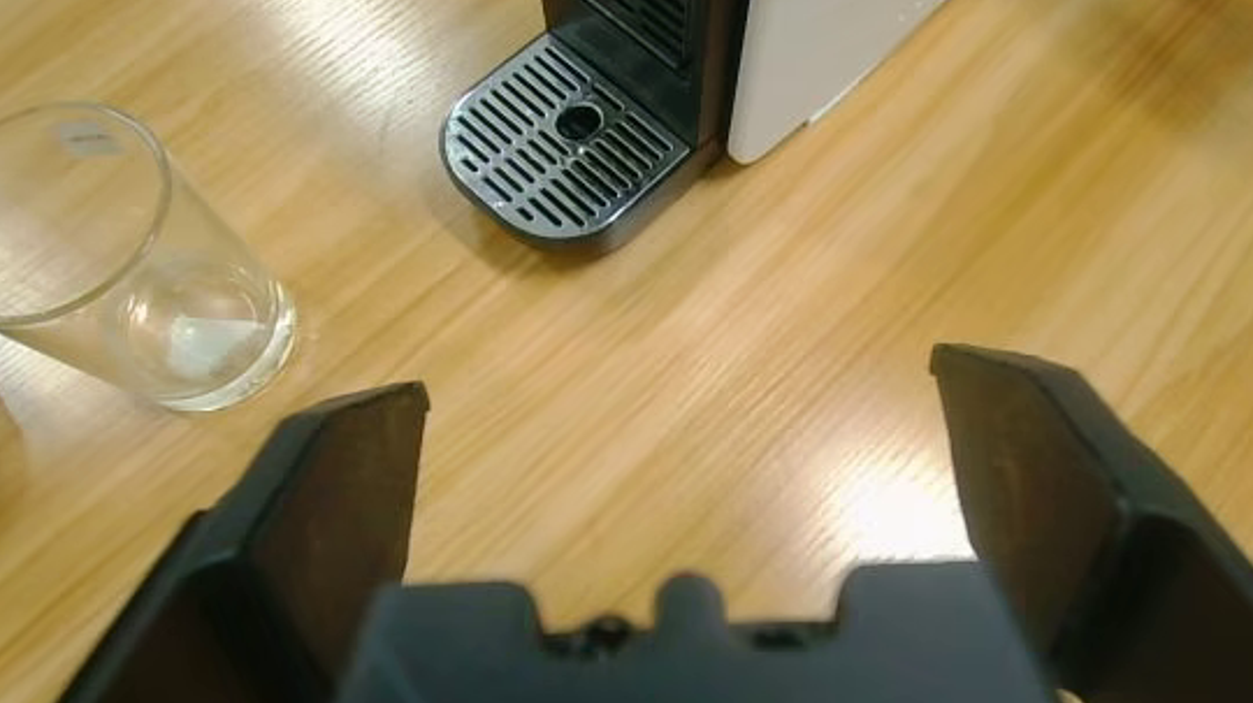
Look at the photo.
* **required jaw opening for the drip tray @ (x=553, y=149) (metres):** 0.082
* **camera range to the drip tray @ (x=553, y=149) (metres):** 0.271
